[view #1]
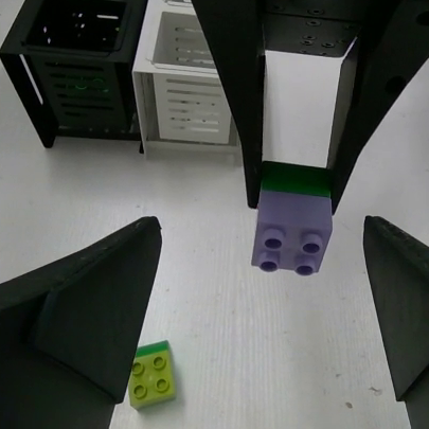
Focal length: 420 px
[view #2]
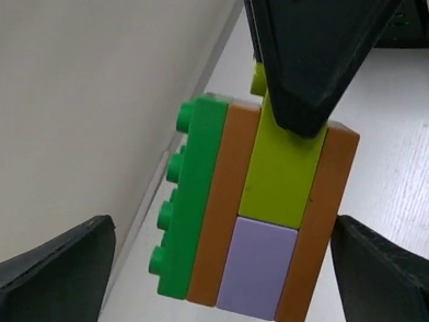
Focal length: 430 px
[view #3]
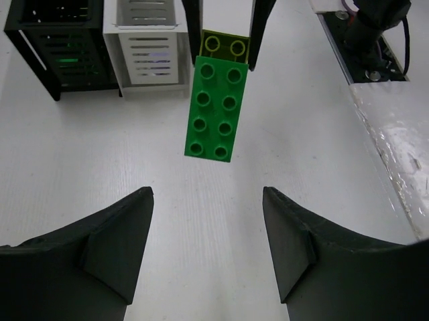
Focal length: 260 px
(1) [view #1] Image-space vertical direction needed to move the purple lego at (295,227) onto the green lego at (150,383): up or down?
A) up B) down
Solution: B)
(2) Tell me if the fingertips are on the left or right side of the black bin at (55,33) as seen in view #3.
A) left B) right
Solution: B)
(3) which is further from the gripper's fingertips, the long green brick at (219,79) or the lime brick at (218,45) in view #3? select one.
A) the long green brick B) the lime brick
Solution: B)
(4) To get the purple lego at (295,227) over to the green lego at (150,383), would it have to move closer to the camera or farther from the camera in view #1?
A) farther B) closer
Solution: A)
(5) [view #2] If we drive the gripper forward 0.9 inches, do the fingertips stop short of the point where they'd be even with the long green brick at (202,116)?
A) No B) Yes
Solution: A)
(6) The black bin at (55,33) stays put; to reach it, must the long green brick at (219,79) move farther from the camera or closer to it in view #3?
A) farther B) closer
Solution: A)
